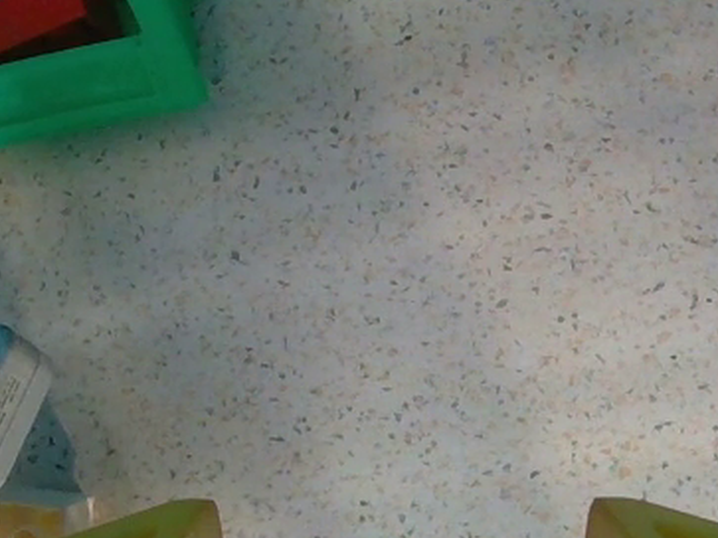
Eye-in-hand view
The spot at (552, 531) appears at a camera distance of 26 centimeters.
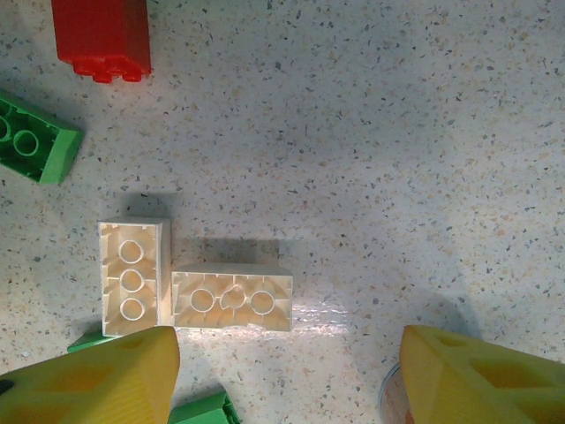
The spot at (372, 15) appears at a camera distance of 18 centimeters.
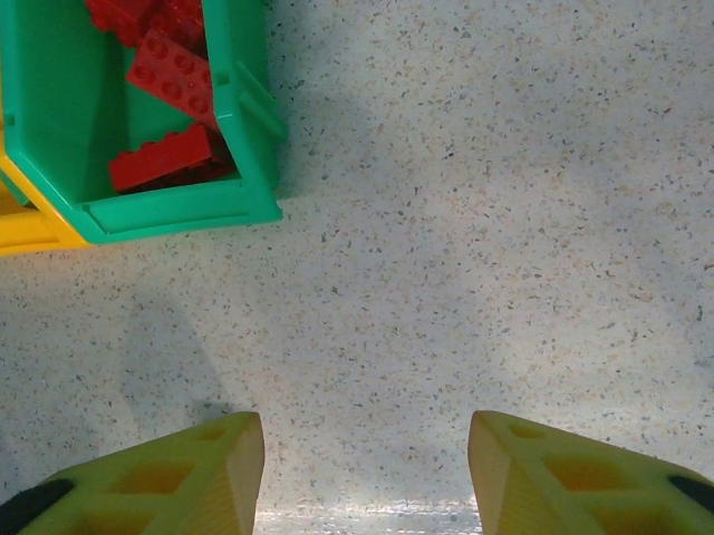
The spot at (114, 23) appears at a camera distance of 25 centimeters.
